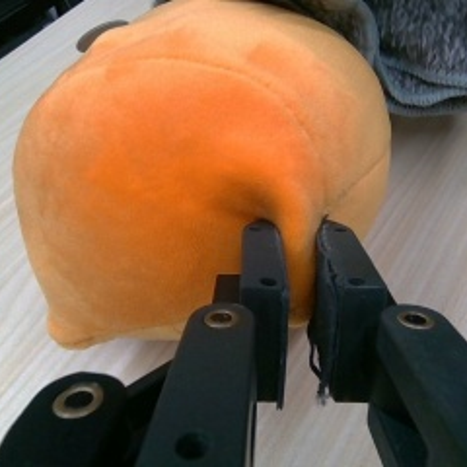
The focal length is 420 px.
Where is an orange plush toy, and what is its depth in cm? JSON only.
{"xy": [209, 129], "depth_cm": 9.6}
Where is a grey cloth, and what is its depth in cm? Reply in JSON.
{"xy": [432, 43], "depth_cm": 16.2}
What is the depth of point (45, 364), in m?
0.183
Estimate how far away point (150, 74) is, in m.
0.095
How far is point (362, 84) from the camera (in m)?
0.123
